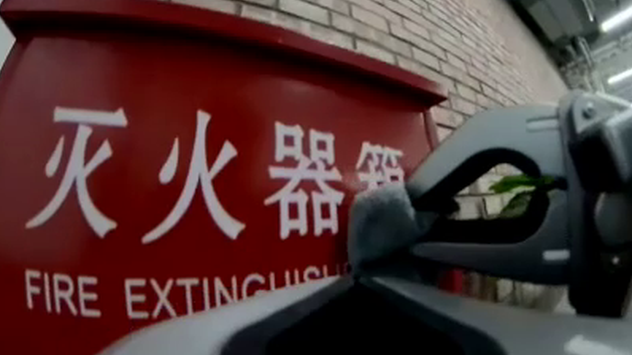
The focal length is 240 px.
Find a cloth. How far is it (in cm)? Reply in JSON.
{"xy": [383, 225], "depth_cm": 12.6}
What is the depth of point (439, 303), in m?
0.068
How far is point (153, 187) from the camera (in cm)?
9.5
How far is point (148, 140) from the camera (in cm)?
9.8
